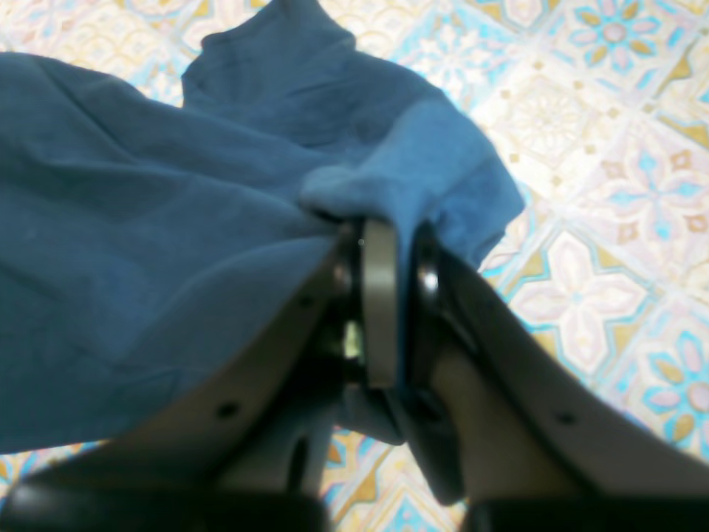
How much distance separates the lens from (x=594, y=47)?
28.5cm

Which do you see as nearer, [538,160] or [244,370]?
[244,370]

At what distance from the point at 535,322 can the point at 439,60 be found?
21.2 centimetres

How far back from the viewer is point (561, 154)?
0.898ft

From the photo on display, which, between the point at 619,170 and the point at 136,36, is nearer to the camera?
the point at 619,170

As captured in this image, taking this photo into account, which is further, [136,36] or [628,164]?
[136,36]

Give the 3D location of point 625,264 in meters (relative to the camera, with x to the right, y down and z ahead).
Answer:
(0.179, -0.001, 0.249)

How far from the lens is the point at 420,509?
0.248m

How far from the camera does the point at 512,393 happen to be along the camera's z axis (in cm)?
6.0

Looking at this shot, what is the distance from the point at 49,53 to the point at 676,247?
0.542m

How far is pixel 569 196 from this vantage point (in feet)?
0.874

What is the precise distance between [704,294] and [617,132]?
4.83 inches

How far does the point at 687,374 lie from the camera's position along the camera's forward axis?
22.9 centimetres

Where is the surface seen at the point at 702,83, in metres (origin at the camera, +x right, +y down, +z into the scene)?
(0.247, -0.130, 0.262)

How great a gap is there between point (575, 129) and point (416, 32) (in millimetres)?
147

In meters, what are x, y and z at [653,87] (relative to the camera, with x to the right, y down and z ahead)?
(0.214, -0.128, 0.269)

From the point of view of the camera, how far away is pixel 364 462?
10.23 inches

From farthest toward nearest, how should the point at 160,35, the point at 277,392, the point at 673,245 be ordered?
the point at 160,35 > the point at 673,245 > the point at 277,392

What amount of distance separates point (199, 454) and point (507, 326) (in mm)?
54

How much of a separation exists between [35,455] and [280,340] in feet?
1.060

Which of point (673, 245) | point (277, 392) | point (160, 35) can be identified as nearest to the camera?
point (277, 392)

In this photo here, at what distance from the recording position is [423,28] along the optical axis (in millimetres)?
319

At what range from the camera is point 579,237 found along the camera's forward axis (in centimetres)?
25.9
